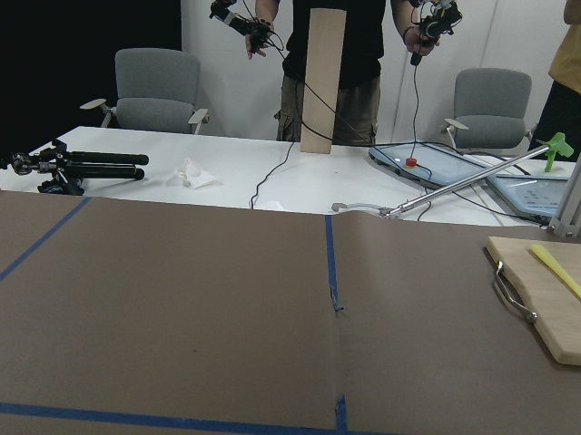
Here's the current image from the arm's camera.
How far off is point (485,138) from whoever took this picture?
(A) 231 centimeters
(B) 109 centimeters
A
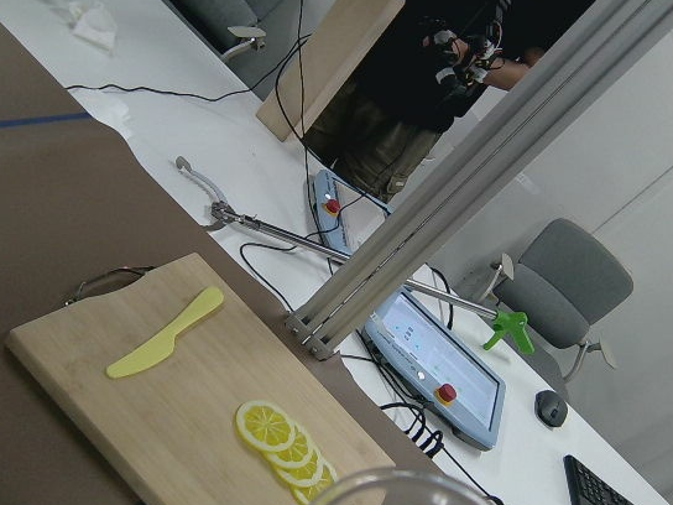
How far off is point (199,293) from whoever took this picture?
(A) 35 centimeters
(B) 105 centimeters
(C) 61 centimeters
C
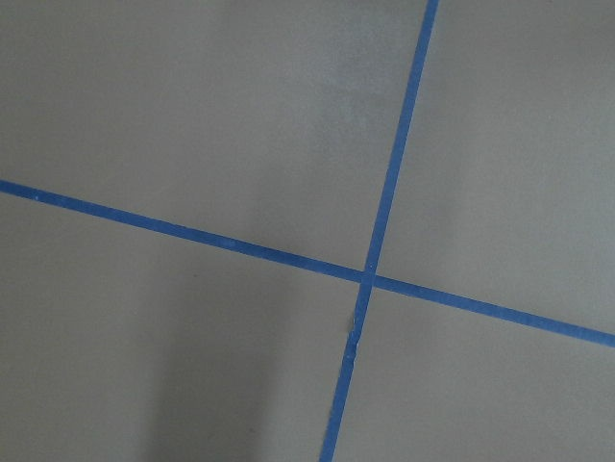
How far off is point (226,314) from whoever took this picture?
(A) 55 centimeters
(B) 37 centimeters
B
